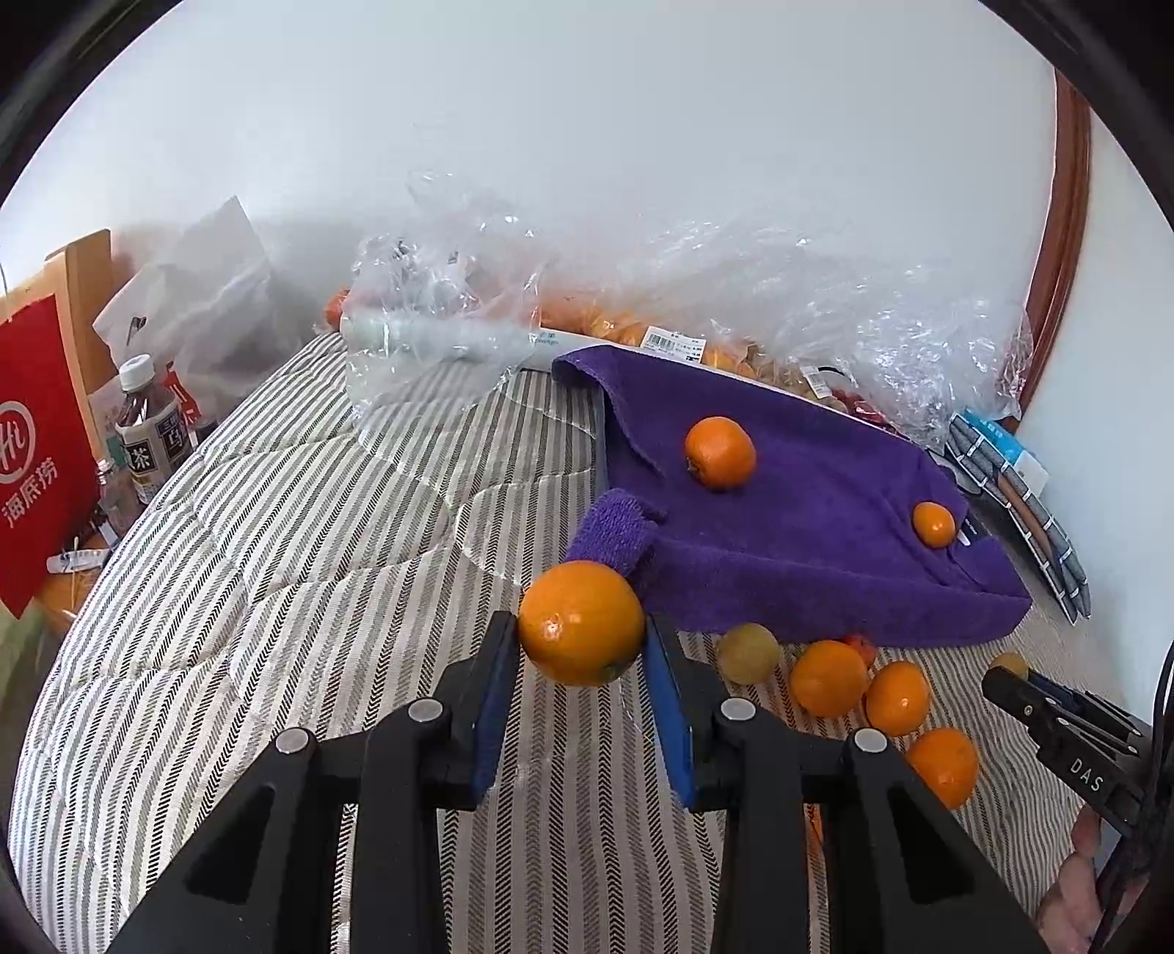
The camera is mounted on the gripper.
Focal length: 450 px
As the camera sees it, how much left or right, up or down, and forward or back does the round orange at 580,617 need to travel to get to the oval fruit at 829,677? (Unit: cm) Roughly is fine. Use signs: + is right and down and forward. 10, 4, 4
Compared with 2 cm, is the round orange at 580,617 narrower? Write 1 for yes and 0 for no. 0
What camera-frame translation would place the round orange at 580,617 exactly where the purple towel at 813,551 is (left/right, up/down, forward/back)? (Unit: cm) Roughly is fine. Use signs: + is right and down and forward. 13, 0, 13
